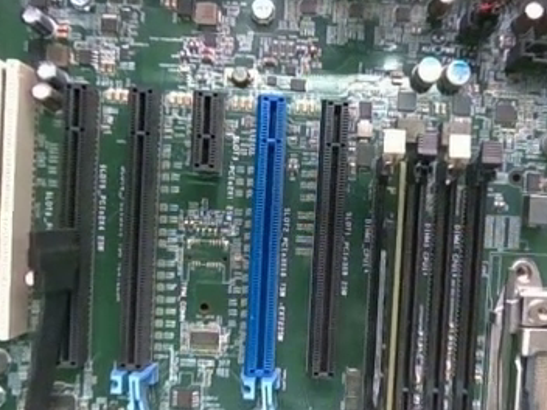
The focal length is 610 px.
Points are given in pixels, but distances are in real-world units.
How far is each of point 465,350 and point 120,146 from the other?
13.4cm

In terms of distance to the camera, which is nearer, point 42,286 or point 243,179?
point 42,286

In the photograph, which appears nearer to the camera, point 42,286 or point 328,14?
point 42,286

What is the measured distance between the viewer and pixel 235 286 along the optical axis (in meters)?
0.206

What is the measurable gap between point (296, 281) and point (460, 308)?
5.6cm

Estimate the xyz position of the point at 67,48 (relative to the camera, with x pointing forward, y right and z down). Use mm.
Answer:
(209, -66, -50)

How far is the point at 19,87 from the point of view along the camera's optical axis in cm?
19.8

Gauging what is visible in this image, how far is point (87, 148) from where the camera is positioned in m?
0.207

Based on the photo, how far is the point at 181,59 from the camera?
20.9 cm

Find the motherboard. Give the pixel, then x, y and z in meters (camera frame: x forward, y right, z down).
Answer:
[195,36], at (0.210, -0.025, -0.055)

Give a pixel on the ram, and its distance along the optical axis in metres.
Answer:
(393, 300), 0.200 metres

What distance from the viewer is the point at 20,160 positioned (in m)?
0.201

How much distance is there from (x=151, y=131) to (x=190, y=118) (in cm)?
1.3

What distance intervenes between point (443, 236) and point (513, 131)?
44mm

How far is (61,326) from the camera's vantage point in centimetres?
19.5

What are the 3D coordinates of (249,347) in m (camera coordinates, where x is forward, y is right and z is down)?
(0.195, -0.007, 0.045)

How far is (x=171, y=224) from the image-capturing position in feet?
0.682

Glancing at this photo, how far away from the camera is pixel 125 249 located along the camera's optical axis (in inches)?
8.08
